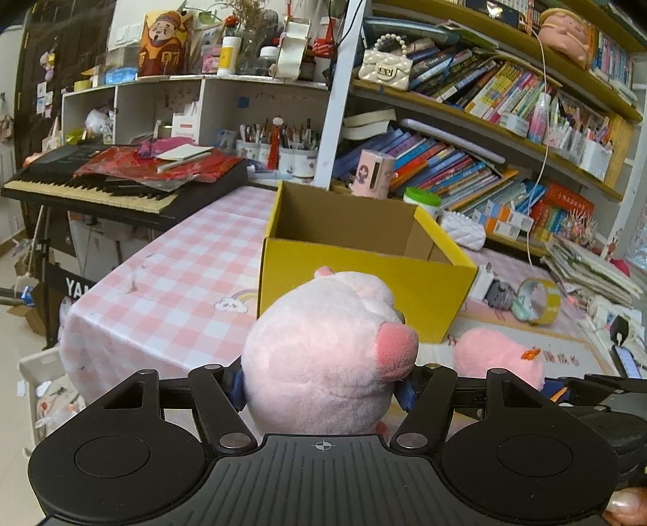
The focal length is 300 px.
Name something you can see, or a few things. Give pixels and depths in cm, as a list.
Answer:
- pig plush (324, 364): 9.6 cm
- checked table (170, 275): 39.1 cm

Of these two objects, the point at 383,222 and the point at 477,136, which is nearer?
the point at 383,222

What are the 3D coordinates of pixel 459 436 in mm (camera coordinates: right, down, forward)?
(31, 36, 58)

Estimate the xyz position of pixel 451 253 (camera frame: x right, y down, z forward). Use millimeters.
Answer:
(168, -34, 378)

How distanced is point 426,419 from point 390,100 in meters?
0.864

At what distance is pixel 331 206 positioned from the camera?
1.588 feet

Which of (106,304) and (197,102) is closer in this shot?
(106,304)

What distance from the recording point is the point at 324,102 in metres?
0.891

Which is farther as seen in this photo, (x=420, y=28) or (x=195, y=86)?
(x=195, y=86)

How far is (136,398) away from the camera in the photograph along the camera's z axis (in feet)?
0.258

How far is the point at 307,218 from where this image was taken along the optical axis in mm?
488

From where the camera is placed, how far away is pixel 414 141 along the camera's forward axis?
2.420ft

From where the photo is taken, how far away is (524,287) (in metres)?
0.493

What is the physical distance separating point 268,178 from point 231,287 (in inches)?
21.75

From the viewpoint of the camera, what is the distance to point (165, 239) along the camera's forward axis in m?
0.469

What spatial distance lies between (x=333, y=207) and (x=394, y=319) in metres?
0.396

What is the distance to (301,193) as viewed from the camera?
1.525ft

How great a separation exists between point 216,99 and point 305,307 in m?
0.966
